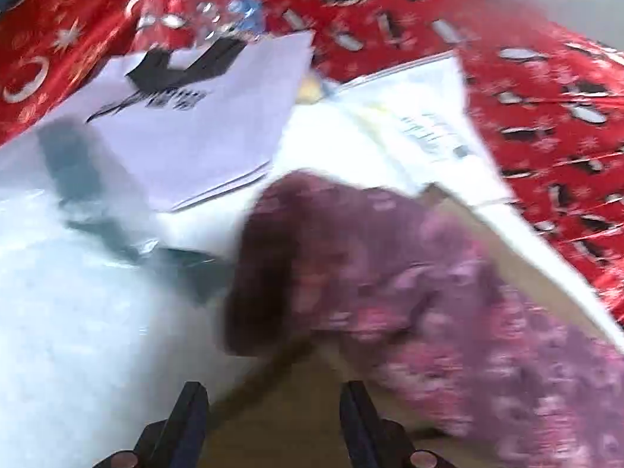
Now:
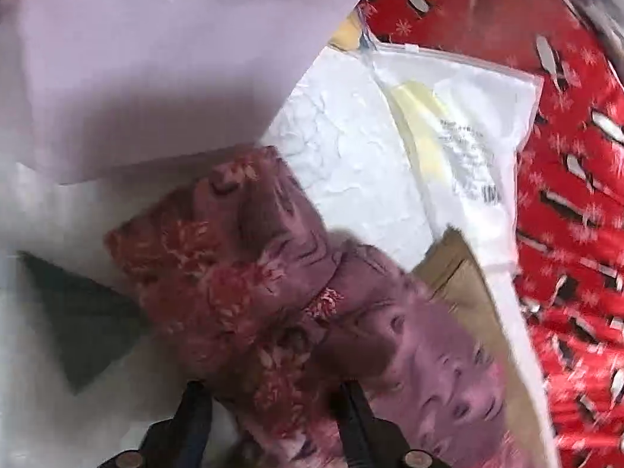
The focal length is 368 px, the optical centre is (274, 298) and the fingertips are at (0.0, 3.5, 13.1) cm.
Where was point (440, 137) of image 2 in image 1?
[404, 131]
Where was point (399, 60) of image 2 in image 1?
[356, 92]
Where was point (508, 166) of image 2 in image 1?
[465, 127]
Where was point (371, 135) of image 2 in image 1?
[350, 146]
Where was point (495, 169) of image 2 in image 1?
[456, 134]
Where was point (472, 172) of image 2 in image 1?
[438, 144]
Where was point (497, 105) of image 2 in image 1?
[433, 87]
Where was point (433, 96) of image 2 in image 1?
[388, 105]
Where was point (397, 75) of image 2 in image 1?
[359, 102]
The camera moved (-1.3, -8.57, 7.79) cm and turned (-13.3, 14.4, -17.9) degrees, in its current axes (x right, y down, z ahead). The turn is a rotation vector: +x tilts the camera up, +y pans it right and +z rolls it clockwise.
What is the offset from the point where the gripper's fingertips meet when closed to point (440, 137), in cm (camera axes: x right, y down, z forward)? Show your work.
Match in image 1: (404, 131)
Lens distortion: large, but it mostly cancels out here
Corrected for the turn = (404, 131) rotated by (13.3, -14.4, 17.9) degrees = (377, 73)
Parallax in y = 73 - 137 = -64 px
Pixels from centre = 73 - 298 = -225 px
Depth = (focal length · move down - pixels from centre · move ahead) / parallax = (368 · (-8.57) - (-225) · 7.79) / (-64) = (-3153.76 - (-1752.75)) / (-64) = -1401.01 / (-64) = 21.9 cm
Right of the camera ≈ 11.5 cm
Down from the camera ≈ -11.1 cm
Offset = (right, down, depth) - fingertips = (11.5, -11.1, 21.9) - (0.0, 3.5, 13.1) = (11.5, -14.6, 8.8) cm
Between the fingers? no
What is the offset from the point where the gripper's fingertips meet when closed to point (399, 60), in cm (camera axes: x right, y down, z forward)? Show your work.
Match in image 1: (356, 92)
Lens distortion: too large to triangulate
Estimated depth ≈ 21.8 cm
Right of the camera ≈ 9.2 cm
Down from the camera ≈ -17.5 cm
Offset = (right, down, depth) - fingertips = (9.2, -17.5, 21.8) - (0.0, 3.5, 13.1) = (9.2, -21.0, 8.7) cm
Between the fingers? no
